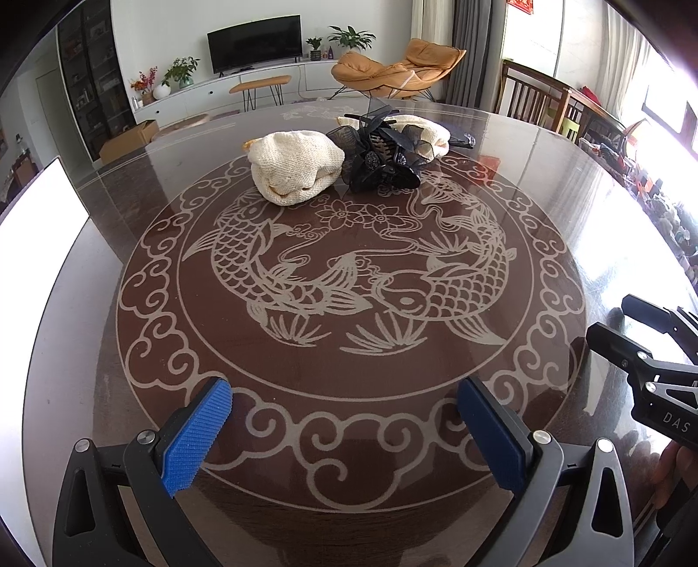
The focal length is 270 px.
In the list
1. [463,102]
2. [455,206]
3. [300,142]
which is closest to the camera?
[300,142]

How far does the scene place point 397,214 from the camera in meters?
0.181

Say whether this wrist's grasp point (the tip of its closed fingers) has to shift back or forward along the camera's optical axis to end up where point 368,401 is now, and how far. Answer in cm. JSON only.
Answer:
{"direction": "back", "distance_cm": 1.9}

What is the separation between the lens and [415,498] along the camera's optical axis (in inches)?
3.41

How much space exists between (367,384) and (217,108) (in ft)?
9.405

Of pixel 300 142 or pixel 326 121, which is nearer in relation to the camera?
pixel 300 142

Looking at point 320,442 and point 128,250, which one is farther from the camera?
point 128,250

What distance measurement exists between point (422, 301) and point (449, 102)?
2.822m

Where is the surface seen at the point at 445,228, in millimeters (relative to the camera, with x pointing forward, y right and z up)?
(174, 73, 52)

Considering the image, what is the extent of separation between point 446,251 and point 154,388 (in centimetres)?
19.0

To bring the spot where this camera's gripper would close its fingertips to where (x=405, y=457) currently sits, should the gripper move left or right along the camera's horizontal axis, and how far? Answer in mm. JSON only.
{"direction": "right", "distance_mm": 27}

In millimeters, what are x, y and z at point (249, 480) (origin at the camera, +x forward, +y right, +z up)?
(91, -39, -76)

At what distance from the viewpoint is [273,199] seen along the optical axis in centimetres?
17.5

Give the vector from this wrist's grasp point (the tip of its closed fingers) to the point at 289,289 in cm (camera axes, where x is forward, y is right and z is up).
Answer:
(1.5, -2.8, 4.2)

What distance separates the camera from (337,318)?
13.5 centimetres

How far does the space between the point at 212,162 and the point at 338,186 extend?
0.163 meters

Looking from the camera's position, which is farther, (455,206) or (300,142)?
(455,206)

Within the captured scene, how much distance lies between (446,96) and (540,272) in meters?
2.848

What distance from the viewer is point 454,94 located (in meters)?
1.794

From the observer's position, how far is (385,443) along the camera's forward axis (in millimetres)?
101

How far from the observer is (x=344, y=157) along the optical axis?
0.179 metres

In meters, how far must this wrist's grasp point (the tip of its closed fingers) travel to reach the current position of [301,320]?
0.033

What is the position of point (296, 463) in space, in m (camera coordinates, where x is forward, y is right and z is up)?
(0.097, -0.019, -0.067)

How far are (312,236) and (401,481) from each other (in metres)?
0.146

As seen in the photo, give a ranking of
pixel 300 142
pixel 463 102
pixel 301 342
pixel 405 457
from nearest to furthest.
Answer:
1. pixel 405 457
2. pixel 301 342
3. pixel 300 142
4. pixel 463 102

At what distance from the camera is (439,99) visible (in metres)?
1.996

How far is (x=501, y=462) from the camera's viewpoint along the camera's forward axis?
65 mm
